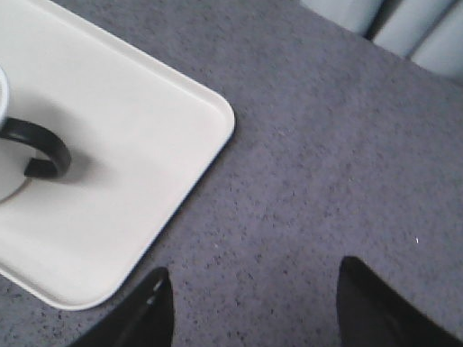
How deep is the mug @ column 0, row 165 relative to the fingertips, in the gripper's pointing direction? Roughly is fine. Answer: 18 cm
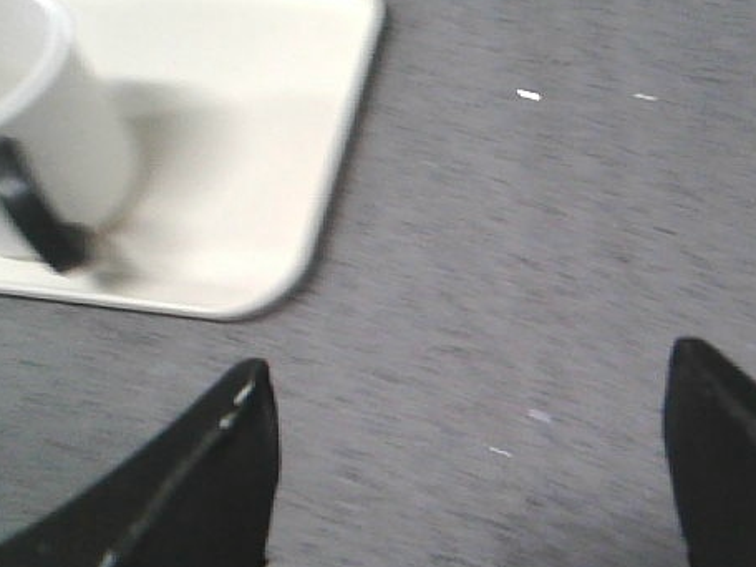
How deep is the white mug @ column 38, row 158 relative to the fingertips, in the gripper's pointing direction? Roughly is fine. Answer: 22 cm
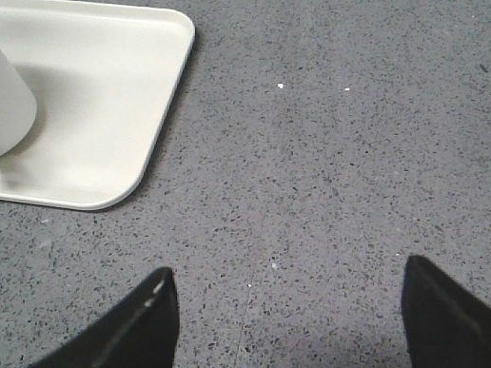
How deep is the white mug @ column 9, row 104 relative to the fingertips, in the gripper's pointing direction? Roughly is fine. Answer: 24 cm
